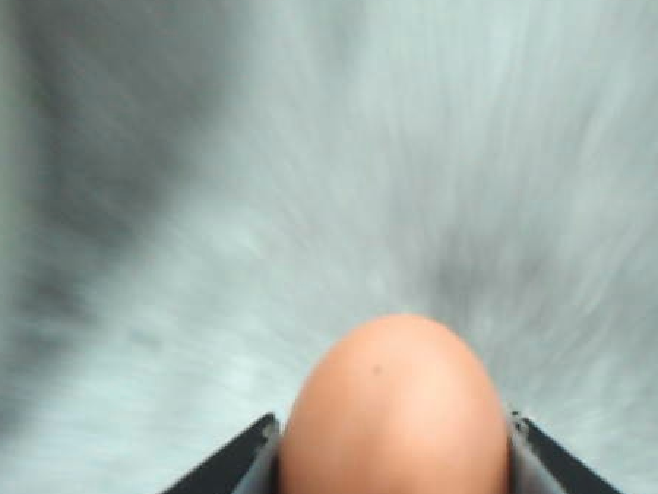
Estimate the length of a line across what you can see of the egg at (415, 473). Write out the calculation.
Actual span ≈ 4.0 cm
Edge pixels: (278, 473), (508, 473)
Span in pixels = 508 - 278 = 230 px
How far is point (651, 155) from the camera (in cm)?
17.8
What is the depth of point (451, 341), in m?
0.124
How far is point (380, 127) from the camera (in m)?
0.185
